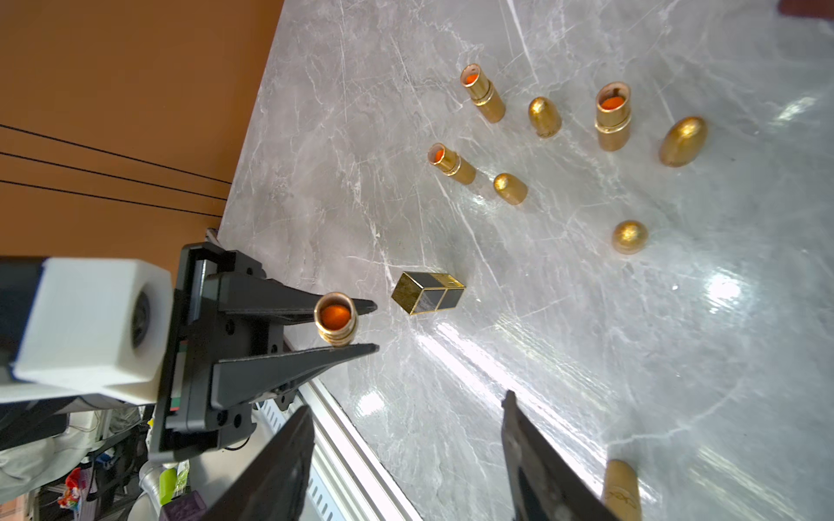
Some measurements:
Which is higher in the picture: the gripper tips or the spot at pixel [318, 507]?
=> The gripper tips
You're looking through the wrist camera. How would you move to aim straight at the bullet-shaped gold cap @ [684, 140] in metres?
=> 0.156 m to the right, 0.068 m up
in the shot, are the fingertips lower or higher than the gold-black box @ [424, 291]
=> Lower
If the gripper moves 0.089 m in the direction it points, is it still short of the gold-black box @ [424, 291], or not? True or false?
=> True
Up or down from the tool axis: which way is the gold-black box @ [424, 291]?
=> Down
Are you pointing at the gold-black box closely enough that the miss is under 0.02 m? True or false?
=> False
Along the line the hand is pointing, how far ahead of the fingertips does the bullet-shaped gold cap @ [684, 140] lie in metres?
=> ~0.114 m
